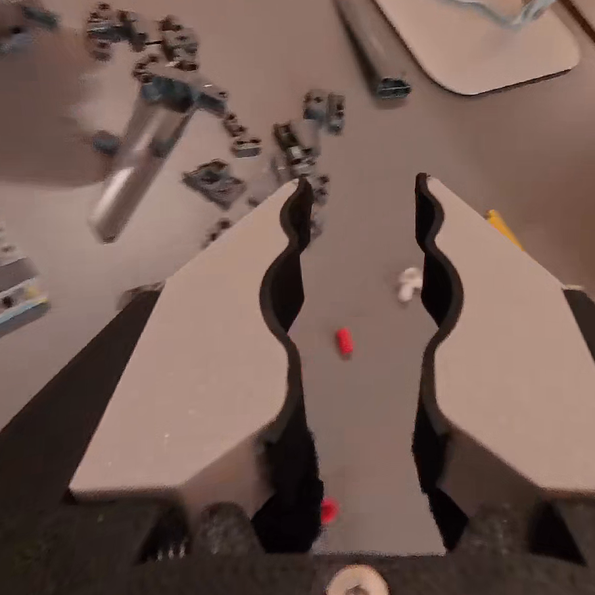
(1) Tell me which of the loose red pin located at (343, 342) and point (100, 403) sits nearer to the lens.
Solution: point (100, 403)
(2) Can you estimate how far point (73, 201) is from the loose red pin located at (343, 342), in centimetres? Number only.
Solution: 12.3
(3) Report the depth value at point (505, 108). Report lengths in centimetres. Number only.
Solution: 32.6
(4) What's the camera depth reading for point (143, 217), in centimetres? Number only.
Solution: 22.8
(5) In this picture, how far from the camera is point (321, 173), in centimetres? Number only.
Solution: 26.2
(6) Camera distance of point (12, 111), in centimetres? Number only.
Solution: 22.8
(7) Is point (73, 201) nearer to the camera than point (281, 357), or the other way round?
Solution: point (281, 357)
